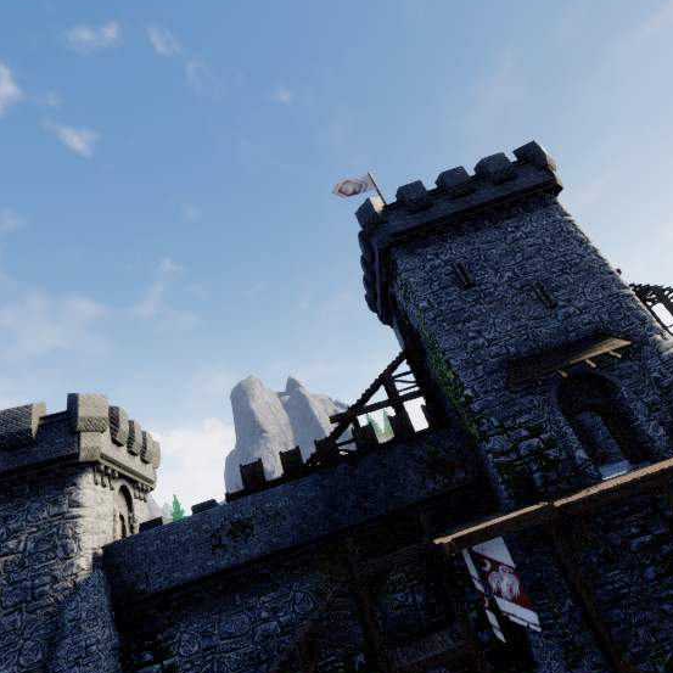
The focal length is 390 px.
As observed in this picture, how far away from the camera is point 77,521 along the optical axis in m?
17.0

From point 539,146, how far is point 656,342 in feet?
40.2

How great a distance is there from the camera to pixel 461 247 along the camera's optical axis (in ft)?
69.8

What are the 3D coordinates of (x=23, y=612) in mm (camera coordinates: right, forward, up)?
(-12139, 15368, -10658)

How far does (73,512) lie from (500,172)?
1072 inches

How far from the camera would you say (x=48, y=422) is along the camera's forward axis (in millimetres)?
18054

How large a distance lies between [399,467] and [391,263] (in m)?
11.1

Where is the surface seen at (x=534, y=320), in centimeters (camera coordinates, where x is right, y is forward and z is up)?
(965, 1914, 84)

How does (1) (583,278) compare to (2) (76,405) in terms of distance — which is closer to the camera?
(2) (76,405)

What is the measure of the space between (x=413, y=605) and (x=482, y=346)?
1171 cm

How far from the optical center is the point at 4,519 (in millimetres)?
16631

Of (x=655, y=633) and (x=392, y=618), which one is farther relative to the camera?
(x=392, y=618)

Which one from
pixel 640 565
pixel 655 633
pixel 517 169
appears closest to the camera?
pixel 655 633

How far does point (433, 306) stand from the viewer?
65.9 ft

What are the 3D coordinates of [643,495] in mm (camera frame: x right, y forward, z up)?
(10981, 14454, -5650)

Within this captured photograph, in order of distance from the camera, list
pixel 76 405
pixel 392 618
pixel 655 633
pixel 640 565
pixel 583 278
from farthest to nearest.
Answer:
pixel 583 278
pixel 76 405
pixel 392 618
pixel 640 565
pixel 655 633

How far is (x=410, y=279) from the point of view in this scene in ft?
68.6

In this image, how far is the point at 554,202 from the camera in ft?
71.2

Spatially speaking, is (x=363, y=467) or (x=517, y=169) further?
(x=517, y=169)

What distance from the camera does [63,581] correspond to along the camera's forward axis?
629 inches

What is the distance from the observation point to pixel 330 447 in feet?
67.0

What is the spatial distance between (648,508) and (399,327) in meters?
15.3

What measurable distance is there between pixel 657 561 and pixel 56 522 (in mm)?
23474
